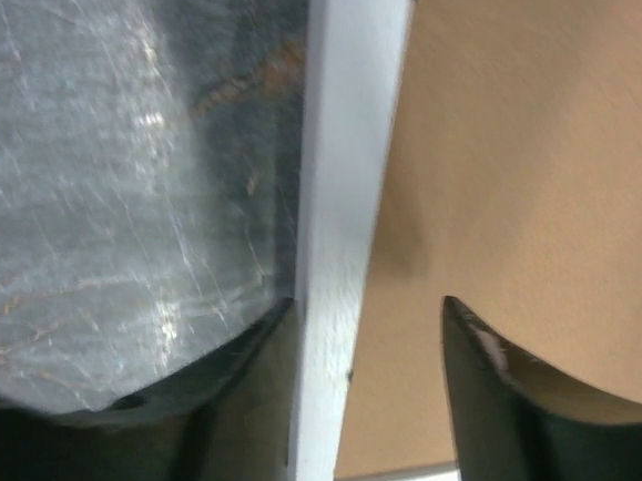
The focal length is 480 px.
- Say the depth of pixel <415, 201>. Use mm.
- About 144 mm from the camera.
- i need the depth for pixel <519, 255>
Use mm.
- Its depth is about 161 mm.
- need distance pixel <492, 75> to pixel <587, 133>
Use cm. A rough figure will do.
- Best guess: 4 cm.
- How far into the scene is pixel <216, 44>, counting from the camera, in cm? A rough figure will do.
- Approximately 12 cm.
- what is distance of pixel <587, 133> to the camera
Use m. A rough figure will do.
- Pixel <587, 133> sits about 0.14 m away.
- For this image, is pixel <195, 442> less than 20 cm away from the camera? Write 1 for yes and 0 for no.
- 1
